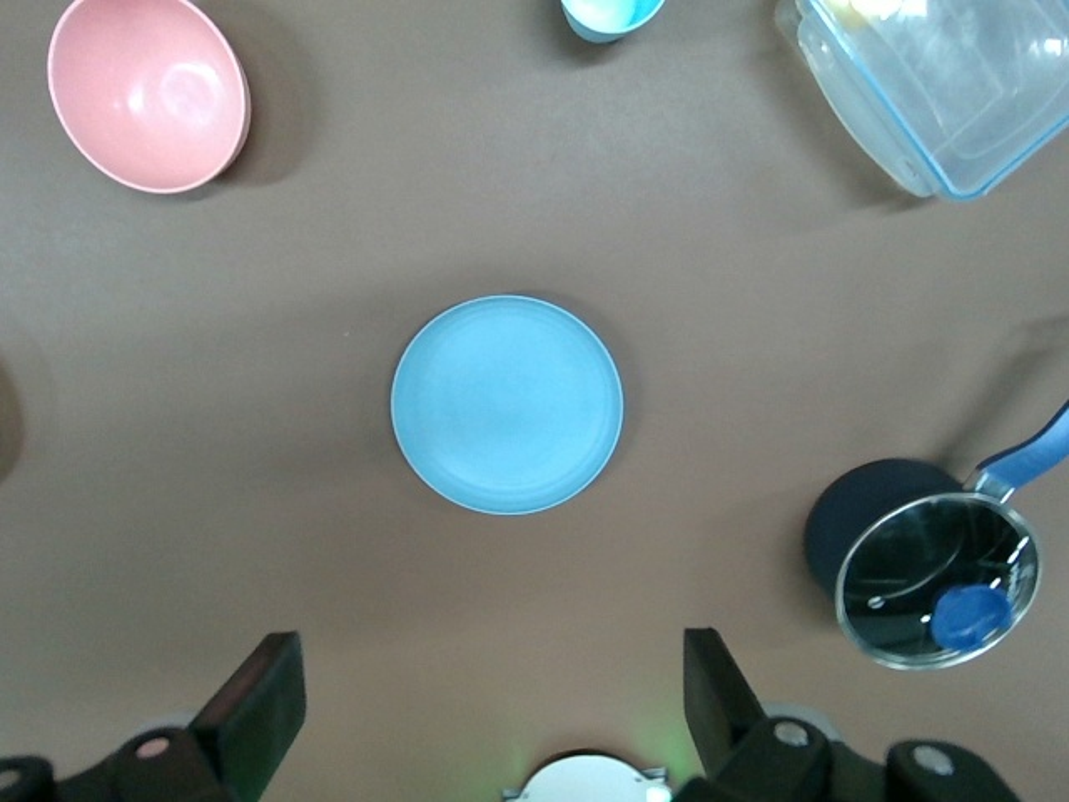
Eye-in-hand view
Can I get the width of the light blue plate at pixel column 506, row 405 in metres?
0.202 meters.
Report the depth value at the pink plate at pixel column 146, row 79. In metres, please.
0.487 meters.
